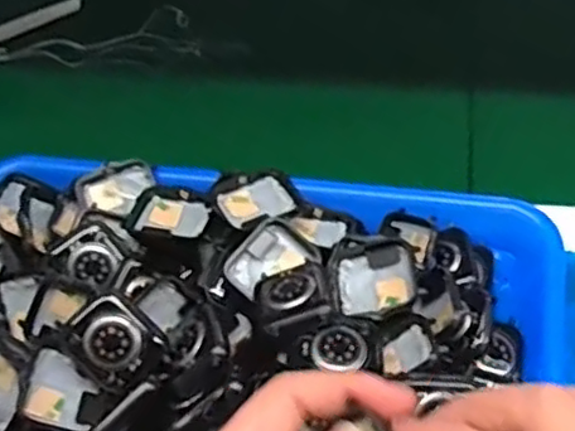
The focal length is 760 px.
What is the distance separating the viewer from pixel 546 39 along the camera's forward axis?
2.205ft

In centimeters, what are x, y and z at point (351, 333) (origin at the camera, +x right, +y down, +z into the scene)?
(3.0, 5.5, 34.8)

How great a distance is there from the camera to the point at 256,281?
0.382 metres

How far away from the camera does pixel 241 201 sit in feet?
1.371

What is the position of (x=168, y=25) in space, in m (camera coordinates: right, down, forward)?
(-0.082, -0.132, 0.569)

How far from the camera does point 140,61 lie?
0.566m

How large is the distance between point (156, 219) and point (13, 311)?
0.284ft

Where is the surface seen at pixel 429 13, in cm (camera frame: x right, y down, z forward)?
(12.4, -17.3, 67.2)

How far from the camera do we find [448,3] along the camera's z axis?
0.668m

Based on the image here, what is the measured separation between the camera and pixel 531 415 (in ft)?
0.704

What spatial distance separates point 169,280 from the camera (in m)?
0.386

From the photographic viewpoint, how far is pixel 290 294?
35.3 cm

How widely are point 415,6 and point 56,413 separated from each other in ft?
1.544

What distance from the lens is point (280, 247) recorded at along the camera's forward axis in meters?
0.393
